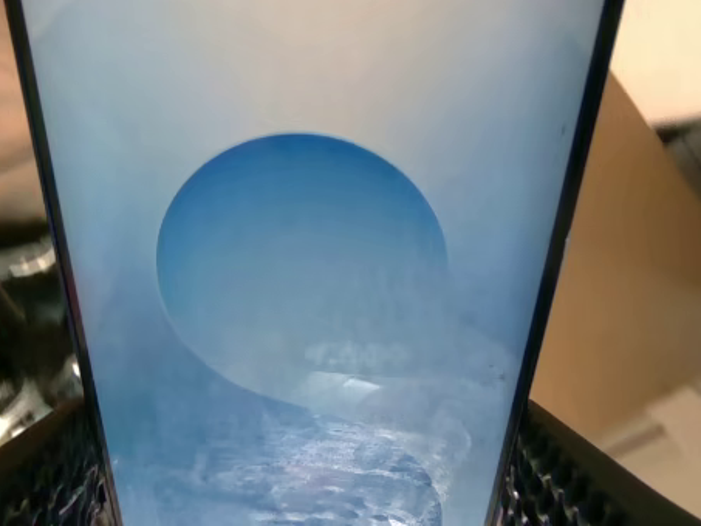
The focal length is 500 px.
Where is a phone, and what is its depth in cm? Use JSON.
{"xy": [313, 126], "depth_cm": 7.0}
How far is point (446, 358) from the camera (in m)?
0.084
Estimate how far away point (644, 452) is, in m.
2.510
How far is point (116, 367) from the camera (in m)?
0.085
